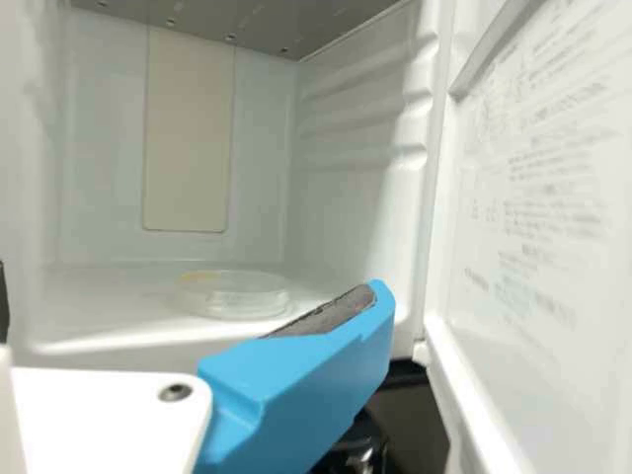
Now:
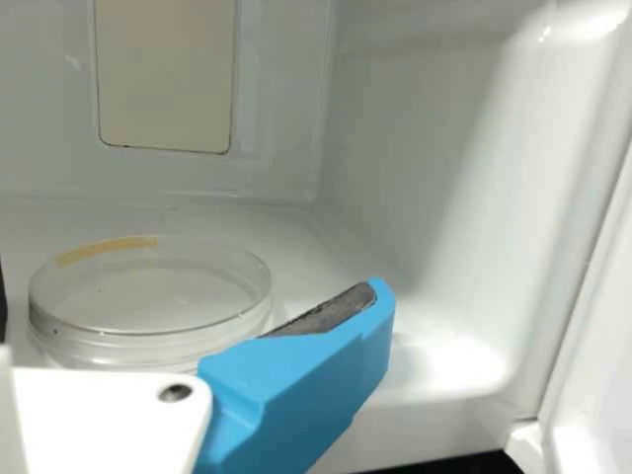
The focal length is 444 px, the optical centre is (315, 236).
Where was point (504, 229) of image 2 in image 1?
[395, 250]
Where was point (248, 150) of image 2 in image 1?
[238, 229]
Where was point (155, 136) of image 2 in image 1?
[178, 223]
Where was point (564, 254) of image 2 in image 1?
[420, 255]
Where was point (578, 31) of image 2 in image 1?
[412, 165]
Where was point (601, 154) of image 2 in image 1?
[427, 212]
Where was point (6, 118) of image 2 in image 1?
[79, 215]
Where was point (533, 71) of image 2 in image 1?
[398, 181]
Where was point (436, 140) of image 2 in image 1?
[359, 213]
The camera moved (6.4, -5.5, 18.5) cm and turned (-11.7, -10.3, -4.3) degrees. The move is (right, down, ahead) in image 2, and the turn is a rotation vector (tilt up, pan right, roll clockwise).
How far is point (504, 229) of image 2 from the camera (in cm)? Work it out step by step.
Same point in image 1: (395, 250)
Lens distortion: small
With the camera's turn undone = (395, 250) rotated by (11.7, 10.3, 4.3) degrees = (485, 166)
Shift in y = 166 - 229 = -63 px
Pixels from centre = 166 - 236 = -70 px
Depth = (focal length × move down - pixels from centre × move ahead) / shift = (444 × (-5.5) - (-70) × 18.5) / (-63) = (-2442 - (-1295)) / (-63) = -1147 / (-63) = 18.2 cm
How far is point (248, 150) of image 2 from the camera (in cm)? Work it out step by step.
Same point in image 1: (238, 229)
Lens distortion: small
With the camera's turn undone = (238, 229) rotated by (11.7, 10.3, 4.3) degrees = (322, 134)
Shift in x = 322 - 248 = 74 px
Pixels from centre = 322 - 315 = 7 px
Depth = (focal length × move right - pixels from centre × move ahead) / shift = (444 × 6.4 - 7 × 18.5) / 74 = (2841.6 - 129.5) / 74 = 2712.1 / 74 = 36.6 cm
